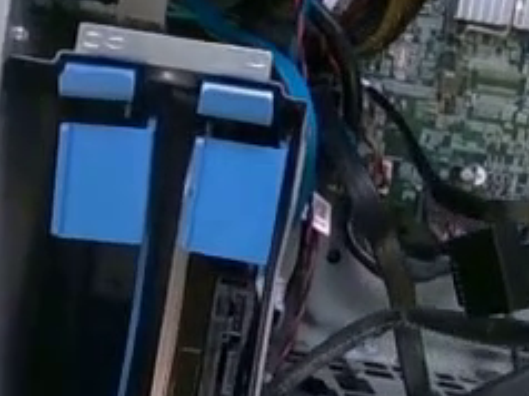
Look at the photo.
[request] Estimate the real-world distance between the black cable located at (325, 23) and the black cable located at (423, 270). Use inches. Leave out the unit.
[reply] 4.6
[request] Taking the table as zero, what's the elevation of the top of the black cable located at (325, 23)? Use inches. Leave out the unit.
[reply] 4.1
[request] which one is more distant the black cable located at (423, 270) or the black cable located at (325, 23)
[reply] black cable located at (423, 270)
